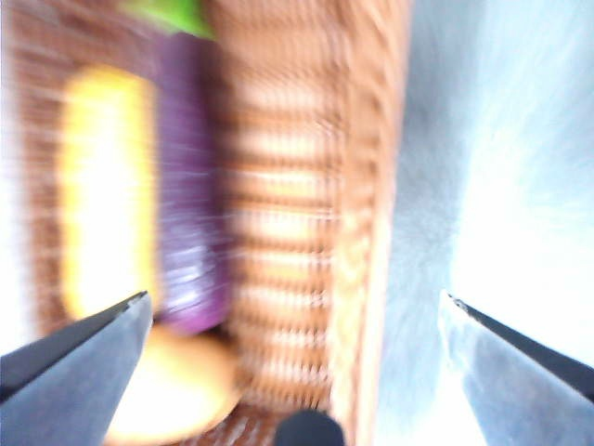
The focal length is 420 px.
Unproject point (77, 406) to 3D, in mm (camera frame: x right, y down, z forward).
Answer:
(-33, 27, 61)

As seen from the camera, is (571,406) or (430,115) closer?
(571,406)

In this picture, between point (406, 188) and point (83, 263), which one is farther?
point (83, 263)

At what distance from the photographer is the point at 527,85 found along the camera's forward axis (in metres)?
0.167

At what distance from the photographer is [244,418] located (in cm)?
24.0

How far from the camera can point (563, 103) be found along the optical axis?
16.4 cm

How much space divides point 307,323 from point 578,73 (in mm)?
163

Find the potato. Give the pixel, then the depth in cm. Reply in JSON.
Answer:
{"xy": [176, 390], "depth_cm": 9.8}

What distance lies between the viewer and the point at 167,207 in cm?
19.4

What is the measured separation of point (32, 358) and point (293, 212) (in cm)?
15.3

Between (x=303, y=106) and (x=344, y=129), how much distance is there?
2.3 centimetres

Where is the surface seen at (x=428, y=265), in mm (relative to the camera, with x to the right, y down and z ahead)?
(59, 21, 199)

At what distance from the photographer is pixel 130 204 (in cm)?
20.2

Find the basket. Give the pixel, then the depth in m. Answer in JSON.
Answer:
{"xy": [297, 232], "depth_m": 0.213}

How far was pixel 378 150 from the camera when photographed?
0.189 m

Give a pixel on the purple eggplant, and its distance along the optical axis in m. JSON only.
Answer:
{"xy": [190, 186], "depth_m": 0.190}

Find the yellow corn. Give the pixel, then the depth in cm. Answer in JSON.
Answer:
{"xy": [107, 186], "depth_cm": 20.4}

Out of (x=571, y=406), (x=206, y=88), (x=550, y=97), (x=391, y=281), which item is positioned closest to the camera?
(x=571, y=406)

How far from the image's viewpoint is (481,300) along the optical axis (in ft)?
0.636

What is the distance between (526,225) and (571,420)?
0.138m

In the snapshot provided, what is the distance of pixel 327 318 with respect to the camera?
0.714ft
